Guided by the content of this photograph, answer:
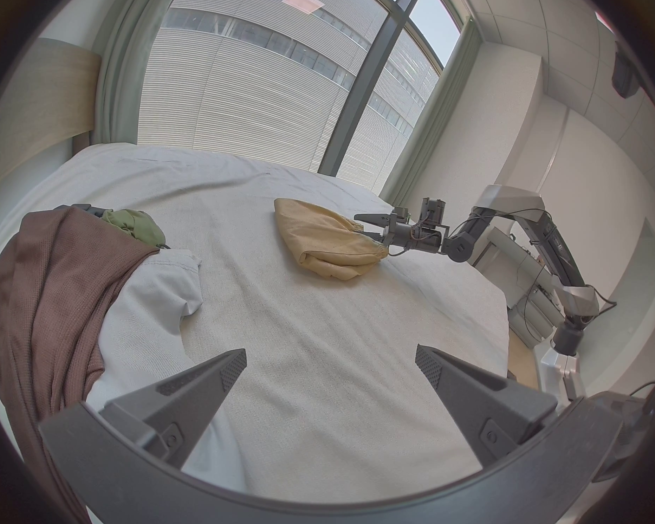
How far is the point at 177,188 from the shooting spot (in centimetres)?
35.1

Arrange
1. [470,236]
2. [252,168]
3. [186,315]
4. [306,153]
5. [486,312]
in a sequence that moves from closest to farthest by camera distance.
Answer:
1. [186,315]
2. [470,236]
3. [486,312]
4. [252,168]
5. [306,153]

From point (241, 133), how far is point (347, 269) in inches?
46.40

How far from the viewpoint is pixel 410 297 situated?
15.40 inches

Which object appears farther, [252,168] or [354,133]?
[354,133]

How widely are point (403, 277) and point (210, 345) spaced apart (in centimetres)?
43.4

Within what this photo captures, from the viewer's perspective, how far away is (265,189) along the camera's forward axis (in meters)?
0.56

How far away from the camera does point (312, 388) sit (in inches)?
6.84

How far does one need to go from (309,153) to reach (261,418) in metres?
1.51

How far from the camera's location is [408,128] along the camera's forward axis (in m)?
1.48

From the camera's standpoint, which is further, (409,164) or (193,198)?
(409,164)

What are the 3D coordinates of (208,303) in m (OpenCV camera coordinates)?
(-0.148, 0.052, 0.200)

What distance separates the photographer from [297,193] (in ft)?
2.14

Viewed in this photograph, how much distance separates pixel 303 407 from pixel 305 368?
44 millimetres

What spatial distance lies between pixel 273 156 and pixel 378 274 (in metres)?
1.18

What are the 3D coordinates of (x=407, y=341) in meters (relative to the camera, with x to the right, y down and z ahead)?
(0.135, 0.135, 0.281)

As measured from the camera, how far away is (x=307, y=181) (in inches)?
35.41

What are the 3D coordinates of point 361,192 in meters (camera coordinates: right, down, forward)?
(0.247, -0.498, 1.252)

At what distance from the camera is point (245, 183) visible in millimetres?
537

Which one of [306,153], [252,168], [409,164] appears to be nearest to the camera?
[252,168]

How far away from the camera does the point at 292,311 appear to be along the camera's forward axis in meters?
0.25

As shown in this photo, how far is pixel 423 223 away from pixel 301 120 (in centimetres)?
122.2

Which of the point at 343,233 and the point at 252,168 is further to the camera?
the point at 252,168
